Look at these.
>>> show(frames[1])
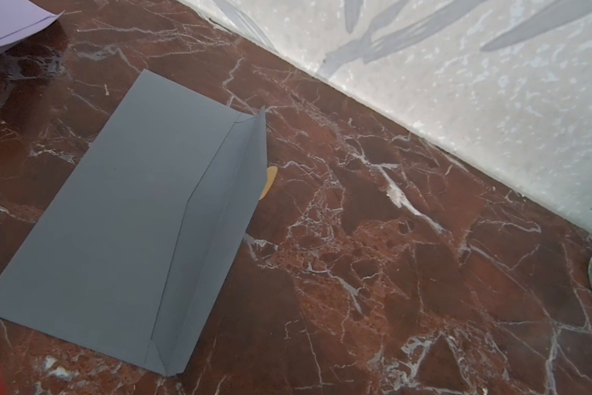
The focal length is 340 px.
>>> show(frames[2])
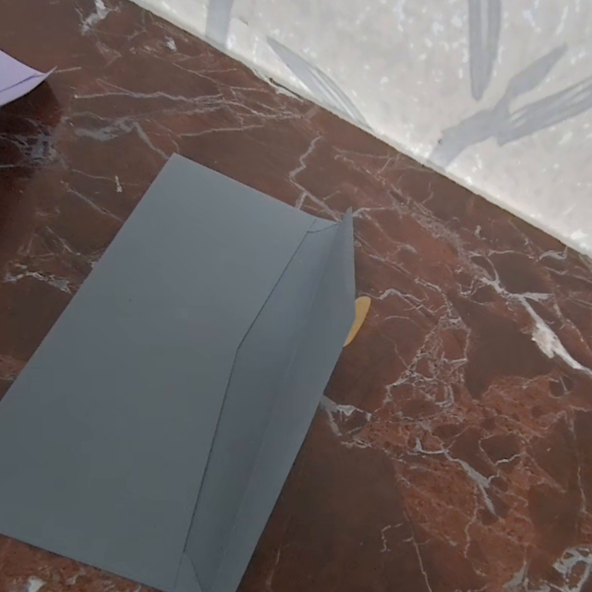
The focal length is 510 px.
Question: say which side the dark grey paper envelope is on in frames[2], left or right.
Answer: left

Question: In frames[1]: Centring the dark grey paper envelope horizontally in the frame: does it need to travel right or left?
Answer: right

